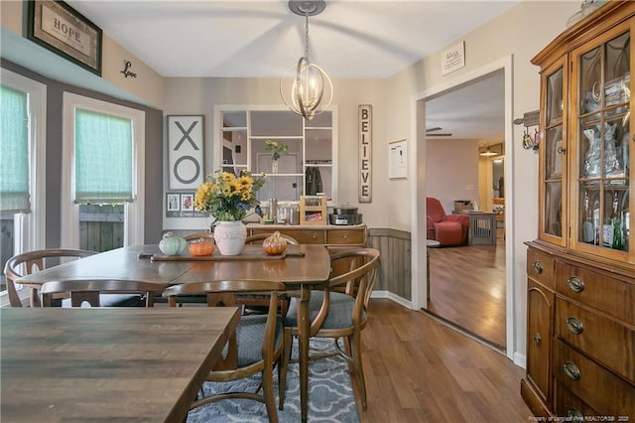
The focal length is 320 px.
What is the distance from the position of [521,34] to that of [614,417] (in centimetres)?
239

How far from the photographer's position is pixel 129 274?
5.24 feet

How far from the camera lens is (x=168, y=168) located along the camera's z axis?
3.83m

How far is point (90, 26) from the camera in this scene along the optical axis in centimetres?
255

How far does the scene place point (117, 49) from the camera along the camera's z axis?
2.92 meters

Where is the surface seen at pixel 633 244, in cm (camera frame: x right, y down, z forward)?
(121, 13, 121)

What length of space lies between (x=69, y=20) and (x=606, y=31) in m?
3.26

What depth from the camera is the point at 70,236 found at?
2879 mm

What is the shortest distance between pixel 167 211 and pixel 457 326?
342cm

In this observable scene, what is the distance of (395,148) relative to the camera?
3.69 meters

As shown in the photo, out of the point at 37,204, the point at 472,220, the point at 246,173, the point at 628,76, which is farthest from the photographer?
the point at 472,220

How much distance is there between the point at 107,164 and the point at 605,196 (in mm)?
3899

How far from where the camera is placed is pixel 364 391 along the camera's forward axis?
1812 millimetres

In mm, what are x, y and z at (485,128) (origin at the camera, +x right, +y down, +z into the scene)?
(3700, -1823, 6984)

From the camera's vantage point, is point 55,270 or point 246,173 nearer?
point 55,270

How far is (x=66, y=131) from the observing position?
2.82m

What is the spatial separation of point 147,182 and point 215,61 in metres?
1.57

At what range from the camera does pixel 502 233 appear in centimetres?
914

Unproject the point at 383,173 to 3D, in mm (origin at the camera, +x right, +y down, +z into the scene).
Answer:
(801, -464, 3854)

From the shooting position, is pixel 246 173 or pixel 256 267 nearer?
pixel 256 267

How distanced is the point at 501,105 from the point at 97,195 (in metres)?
5.78

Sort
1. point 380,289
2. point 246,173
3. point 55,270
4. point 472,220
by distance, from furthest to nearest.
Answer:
point 472,220
point 380,289
point 246,173
point 55,270

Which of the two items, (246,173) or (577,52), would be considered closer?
(577,52)
